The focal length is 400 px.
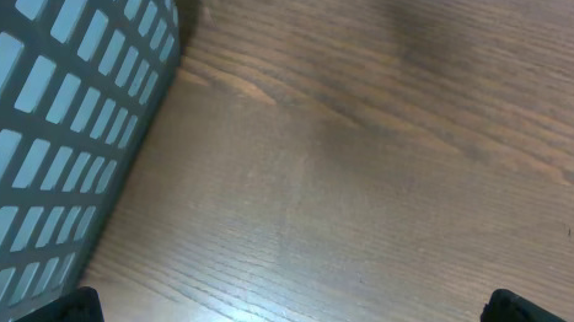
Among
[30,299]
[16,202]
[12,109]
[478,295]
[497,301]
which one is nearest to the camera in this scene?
[497,301]

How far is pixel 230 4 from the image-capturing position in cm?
36.2

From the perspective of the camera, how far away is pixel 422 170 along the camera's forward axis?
0.328m

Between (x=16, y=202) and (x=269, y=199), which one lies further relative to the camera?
(x=269, y=199)

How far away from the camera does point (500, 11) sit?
344 mm

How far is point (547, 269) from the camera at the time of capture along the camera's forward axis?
0.310 m

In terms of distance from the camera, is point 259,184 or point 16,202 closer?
point 16,202

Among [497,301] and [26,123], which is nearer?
[497,301]

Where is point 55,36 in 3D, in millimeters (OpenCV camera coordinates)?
(-104, -56, 180)

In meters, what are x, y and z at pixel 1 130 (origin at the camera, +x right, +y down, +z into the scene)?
(-0.122, -0.013, 0.170)

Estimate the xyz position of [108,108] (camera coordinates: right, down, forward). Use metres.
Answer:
(-0.112, -0.033, 0.250)

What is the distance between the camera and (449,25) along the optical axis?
0.345m

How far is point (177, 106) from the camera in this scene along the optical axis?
1.151 feet

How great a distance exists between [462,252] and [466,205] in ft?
0.124

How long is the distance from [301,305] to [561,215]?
0.221 meters

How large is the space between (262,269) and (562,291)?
0.238 m

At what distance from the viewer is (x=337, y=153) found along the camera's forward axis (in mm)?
335

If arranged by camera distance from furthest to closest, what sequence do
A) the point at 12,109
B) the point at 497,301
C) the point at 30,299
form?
the point at 30,299 → the point at 12,109 → the point at 497,301

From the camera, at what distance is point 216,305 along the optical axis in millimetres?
324

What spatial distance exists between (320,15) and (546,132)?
21.4 cm

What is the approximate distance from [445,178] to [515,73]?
10.9 cm

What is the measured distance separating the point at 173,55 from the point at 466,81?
0.244 metres

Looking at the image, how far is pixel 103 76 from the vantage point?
0.758 ft
